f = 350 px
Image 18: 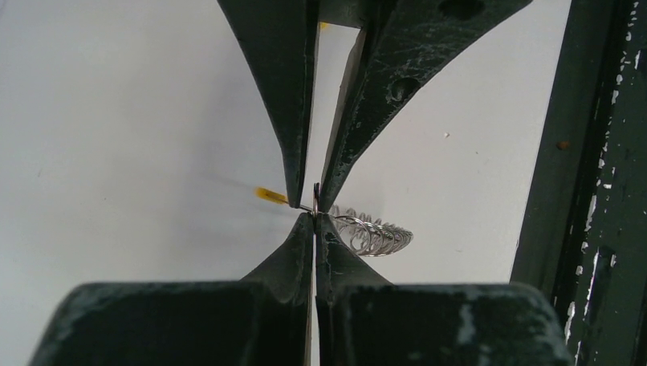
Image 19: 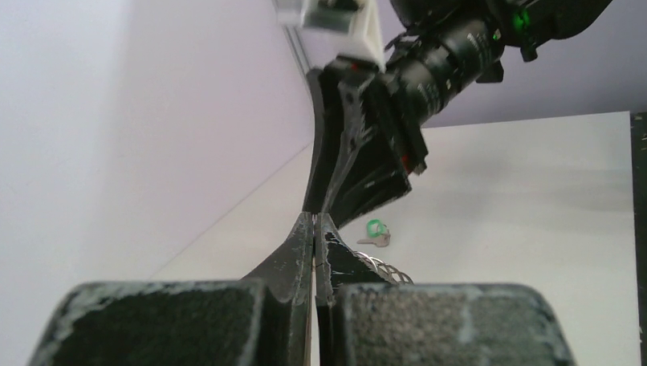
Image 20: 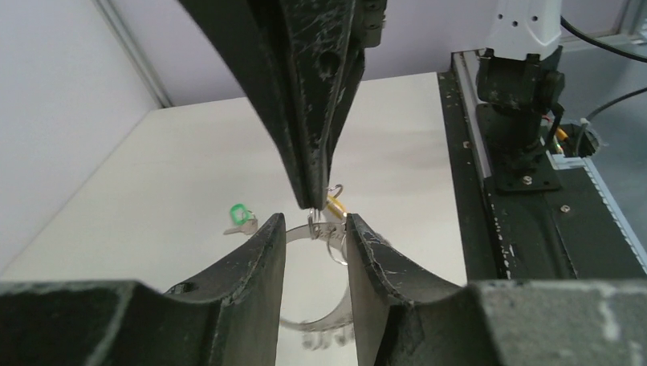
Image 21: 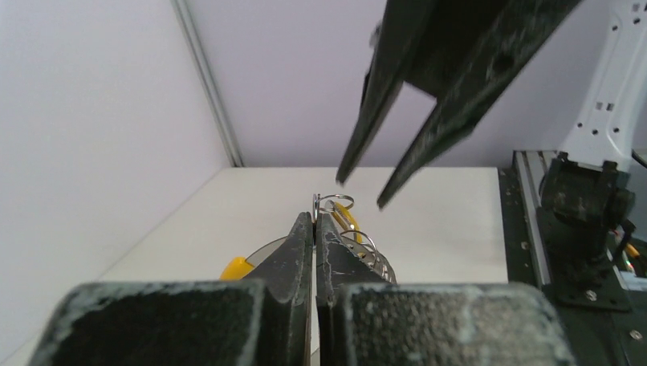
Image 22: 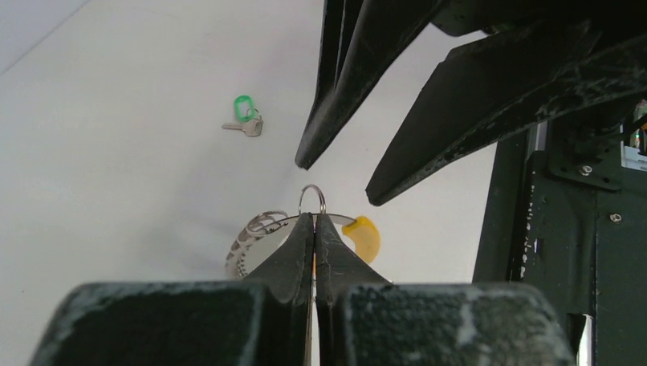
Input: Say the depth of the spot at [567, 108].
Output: approximately 4.0 inches
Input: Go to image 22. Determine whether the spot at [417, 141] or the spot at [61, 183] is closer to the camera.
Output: the spot at [417, 141]
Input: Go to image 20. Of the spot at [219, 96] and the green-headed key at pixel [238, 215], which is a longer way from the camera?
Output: the spot at [219, 96]
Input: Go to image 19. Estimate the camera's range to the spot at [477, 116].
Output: approximately 30.7 inches
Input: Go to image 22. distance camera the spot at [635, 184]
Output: approximately 14.0 inches
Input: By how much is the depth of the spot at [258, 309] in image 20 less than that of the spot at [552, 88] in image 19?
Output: 23.3 inches
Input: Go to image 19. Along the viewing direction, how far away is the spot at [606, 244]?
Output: approximately 14.9 inches
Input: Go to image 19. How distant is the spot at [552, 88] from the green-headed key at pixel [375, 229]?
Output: approximately 18.3 inches
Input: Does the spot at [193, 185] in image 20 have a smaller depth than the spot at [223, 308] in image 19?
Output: no
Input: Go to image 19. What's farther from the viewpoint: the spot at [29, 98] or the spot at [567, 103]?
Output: the spot at [567, 103]
